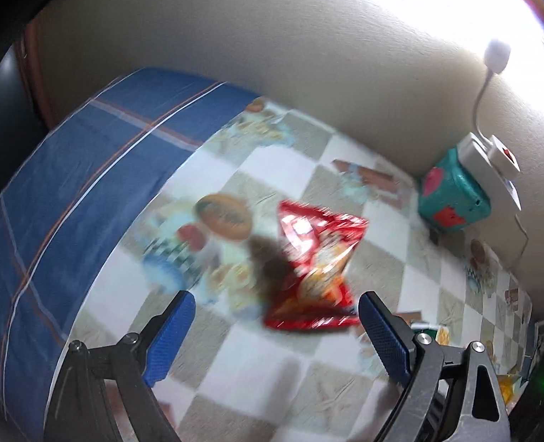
pixel column 449, row 235 depth from viewpoint (metres) ... 0.244
farther from camera (pixel column 419, row 158 vs pixel column 190, row 187) ... pixel column 419, row 158
pixel column 385, row 104 camera range (metres) ... 0.223
camera-to-pixel column 375, row 155 distance (metres) ... 0.276
measured distance pixel column 419, row 158 to pixel column 190, row 187 (metres) ... 0.297
depth of pixel column 359, row 74 (metres) ... 0.210
camera range to pixel column 159, row 134 (metres) ... 0.217
distance pixel column 375, row 155 to pixel column 359, row 74 (metres) ... 0.117
